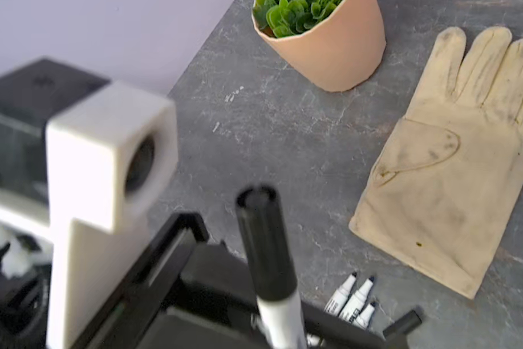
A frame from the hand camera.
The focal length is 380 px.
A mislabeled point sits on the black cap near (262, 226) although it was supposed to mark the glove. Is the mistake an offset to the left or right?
left
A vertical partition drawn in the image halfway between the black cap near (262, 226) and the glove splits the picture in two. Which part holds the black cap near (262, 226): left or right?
left
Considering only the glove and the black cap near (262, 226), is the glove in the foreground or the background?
the background
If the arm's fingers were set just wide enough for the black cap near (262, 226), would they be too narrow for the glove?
yes
